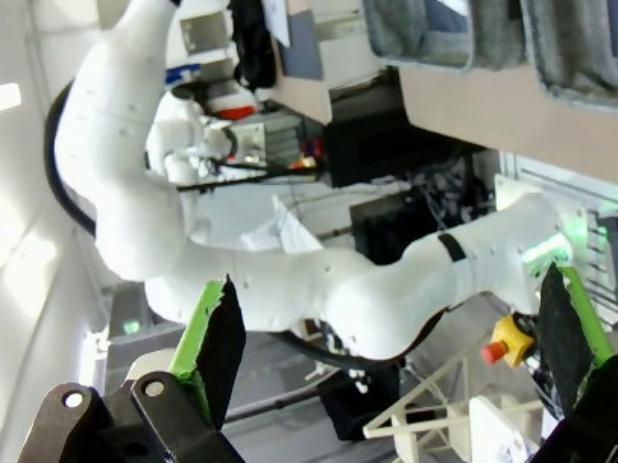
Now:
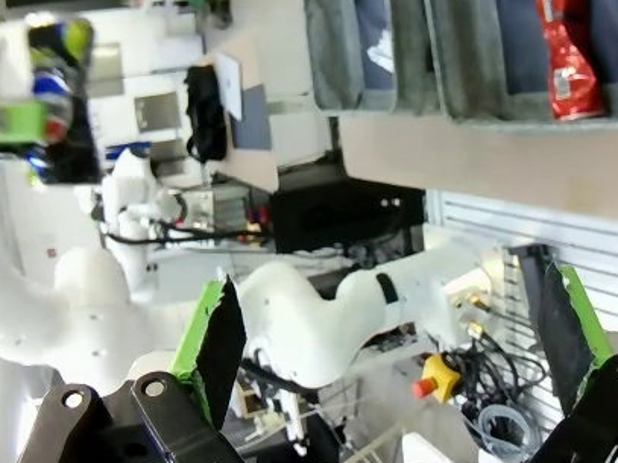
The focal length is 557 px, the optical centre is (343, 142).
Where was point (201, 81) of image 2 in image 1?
[245, 6]
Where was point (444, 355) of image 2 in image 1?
[516, 318]
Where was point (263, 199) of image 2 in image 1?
[316, 131]
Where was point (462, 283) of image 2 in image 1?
[541, 250]
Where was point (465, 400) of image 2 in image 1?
[537, 365]
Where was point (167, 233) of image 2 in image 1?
[219, 169]
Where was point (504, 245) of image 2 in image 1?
[590, 208]
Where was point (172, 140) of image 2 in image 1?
[221, 60]
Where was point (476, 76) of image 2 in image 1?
[572, 31]
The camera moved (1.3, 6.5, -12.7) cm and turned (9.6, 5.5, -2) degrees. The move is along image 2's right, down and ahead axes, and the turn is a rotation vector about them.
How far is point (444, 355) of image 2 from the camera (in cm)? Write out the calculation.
Match in image 1: (516, 318)
Lens distortion: too large to triangulate
Depth: about 105.8 cm
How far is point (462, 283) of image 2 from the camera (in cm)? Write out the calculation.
Match in image 1: (541, 250)
Lens distortion: too large to triangulate
Depth: about 92.3 cm
